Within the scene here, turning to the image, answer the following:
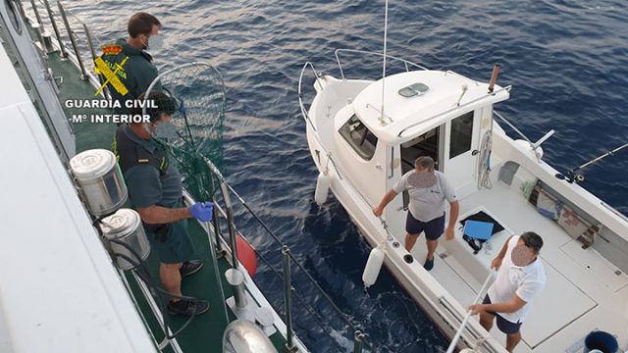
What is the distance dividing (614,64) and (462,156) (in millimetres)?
7426

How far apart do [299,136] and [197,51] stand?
477cm

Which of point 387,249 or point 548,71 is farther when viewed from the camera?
point 548,71

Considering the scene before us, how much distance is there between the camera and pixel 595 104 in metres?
11.2

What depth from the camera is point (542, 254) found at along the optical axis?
23.9ft

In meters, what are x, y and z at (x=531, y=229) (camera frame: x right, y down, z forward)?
(3.41, 0.84, 7.59)

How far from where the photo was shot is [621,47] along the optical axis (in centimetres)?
1277

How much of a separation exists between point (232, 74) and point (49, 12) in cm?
505

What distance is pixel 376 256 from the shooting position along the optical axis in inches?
274

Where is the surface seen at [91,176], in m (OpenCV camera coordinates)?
(-1.44, 0.00, 3.14)

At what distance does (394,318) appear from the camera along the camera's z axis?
7.21 metres

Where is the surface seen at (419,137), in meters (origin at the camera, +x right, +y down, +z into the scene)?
(1.71, -0.63, 7.83)

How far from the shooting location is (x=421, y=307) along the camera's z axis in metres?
7.16

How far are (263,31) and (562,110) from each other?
8.51 metres

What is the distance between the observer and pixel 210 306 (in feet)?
16.4

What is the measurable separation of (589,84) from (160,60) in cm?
1098

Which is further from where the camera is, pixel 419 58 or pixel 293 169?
pixel 419 58

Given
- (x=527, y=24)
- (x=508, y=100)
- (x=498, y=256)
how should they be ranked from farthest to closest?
(x=527, y=24) > (x=508, y=100) > (x=498, y=256)

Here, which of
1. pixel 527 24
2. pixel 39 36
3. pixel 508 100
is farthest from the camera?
pixel 527 24

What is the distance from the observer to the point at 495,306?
5480 mm

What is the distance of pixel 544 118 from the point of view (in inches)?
433

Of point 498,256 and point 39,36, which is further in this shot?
point 39,36

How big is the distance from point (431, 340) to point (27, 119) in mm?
5963
